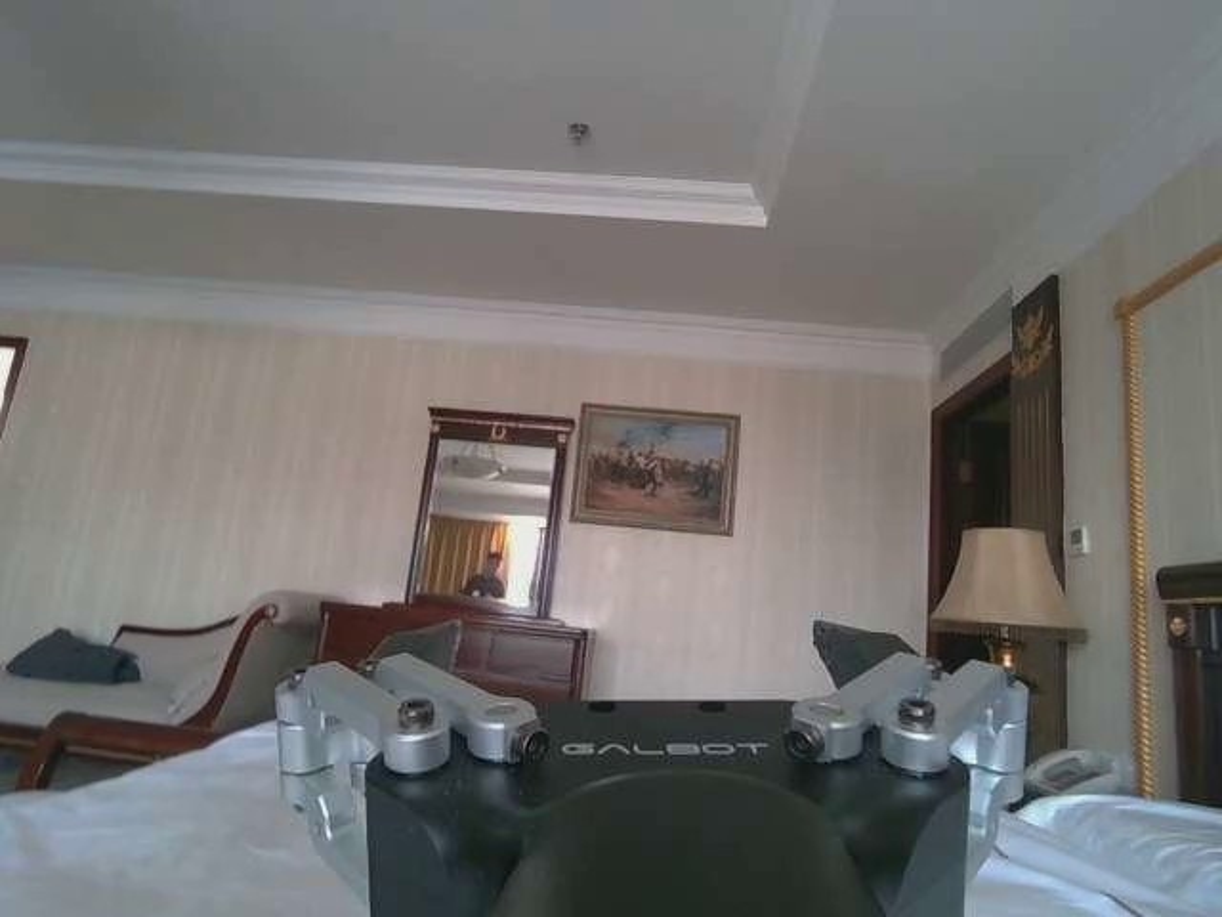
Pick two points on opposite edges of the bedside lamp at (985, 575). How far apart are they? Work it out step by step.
Actual size ≈ 39.1 cm
Opposite edges: (967, 530), (1019, 657)
Apparent size = √((1019 − 967)² + (657 − 530)²) = 137 px
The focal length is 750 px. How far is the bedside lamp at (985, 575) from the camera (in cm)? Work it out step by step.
Distance from the camera = focal length × actual size / apparent size = 750 × 39.1 / 137 = 214.1 cm
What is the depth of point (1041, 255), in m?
2.60
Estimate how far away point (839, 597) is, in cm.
343.5
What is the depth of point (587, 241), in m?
3.09
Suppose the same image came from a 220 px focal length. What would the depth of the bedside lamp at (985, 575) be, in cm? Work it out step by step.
Distance from the camera = focal length × actual size / apparent size = 220 × 39.1 / 137 = 62.8 cm
